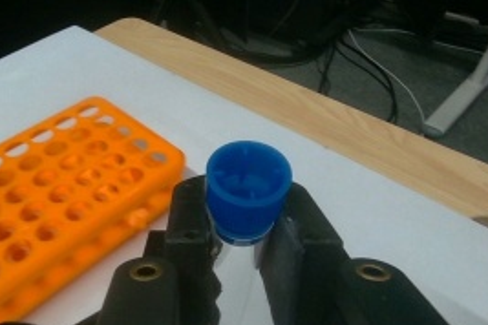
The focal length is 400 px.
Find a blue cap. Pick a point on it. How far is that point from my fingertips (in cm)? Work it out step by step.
Where the fingertips would meet: pixel (228, 212), depth ≈ 11.2 cm
Blue cap: pixel (247, 168), depth ≈ 8.6 cm
Ahead = object depth - fingertip depth = 8.6 - 11.2 = -2.6 cm
Right of the fingertips ≈ 0.2 cm
Down from the fingertips ≈ -1.1 cm
Straight-line distance = √(ahead² + right² + down²) = √((-2.6)² + 0.2² + (-1.1)²) = 2.8 cm
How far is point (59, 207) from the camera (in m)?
0.268
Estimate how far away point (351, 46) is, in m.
1.688
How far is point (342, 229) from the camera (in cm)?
30.3
